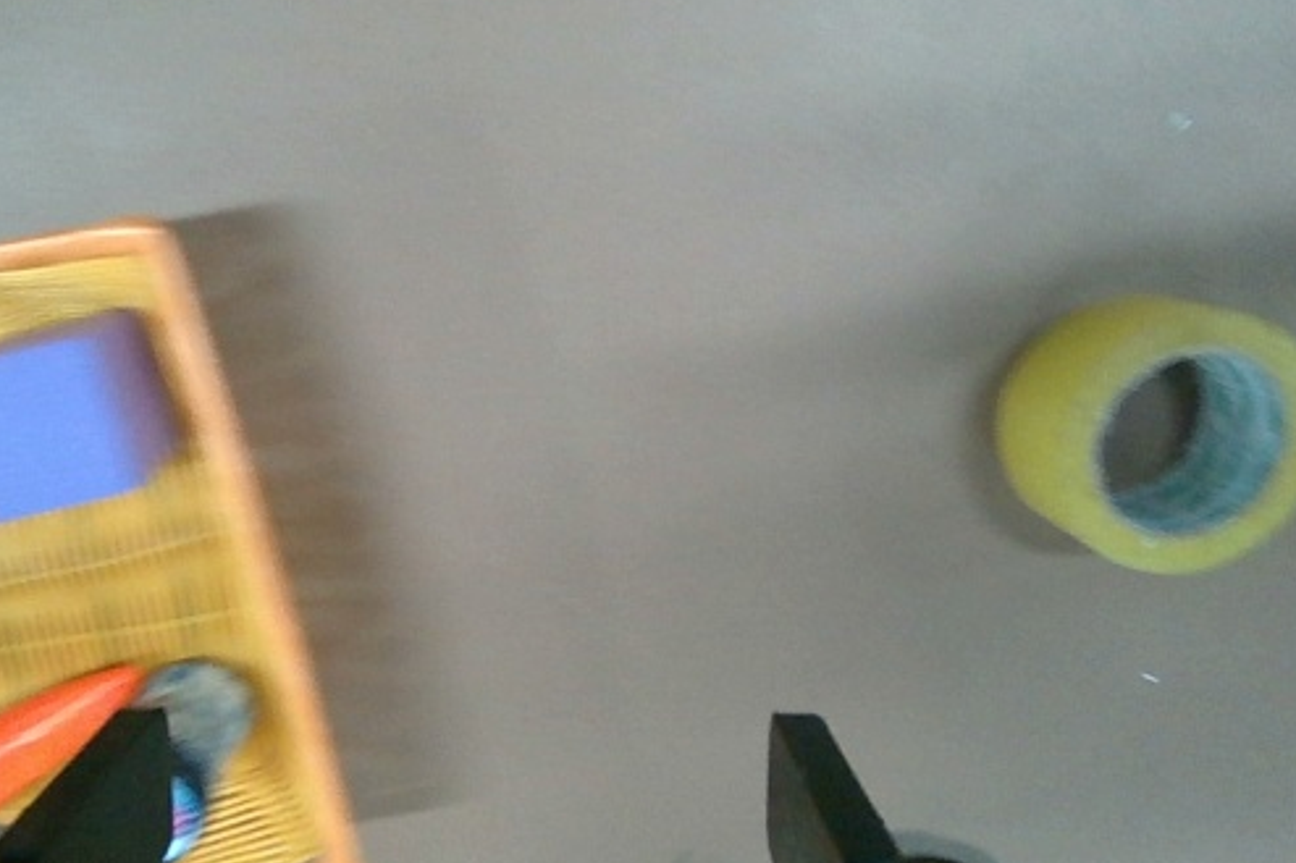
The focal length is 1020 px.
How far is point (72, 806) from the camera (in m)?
0.120
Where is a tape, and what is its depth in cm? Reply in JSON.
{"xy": [1244, 470], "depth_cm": 41.3}
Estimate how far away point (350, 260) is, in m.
0.422
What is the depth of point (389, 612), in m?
0.456
